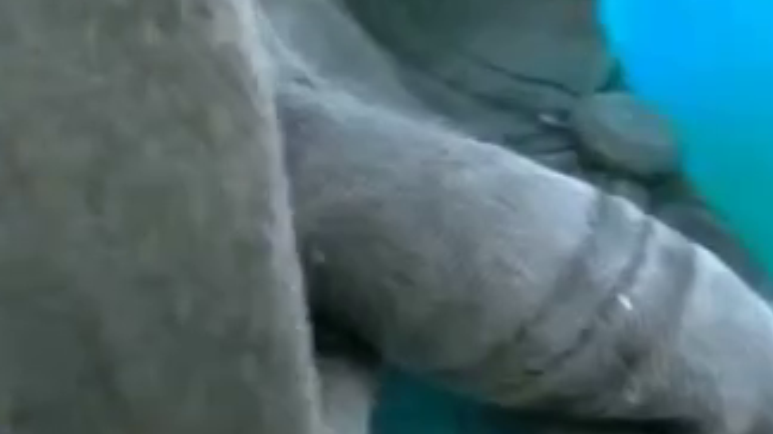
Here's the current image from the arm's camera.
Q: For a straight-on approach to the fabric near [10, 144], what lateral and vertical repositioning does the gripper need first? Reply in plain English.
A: 34 millimetres left and 43 millimetres up, roughly.
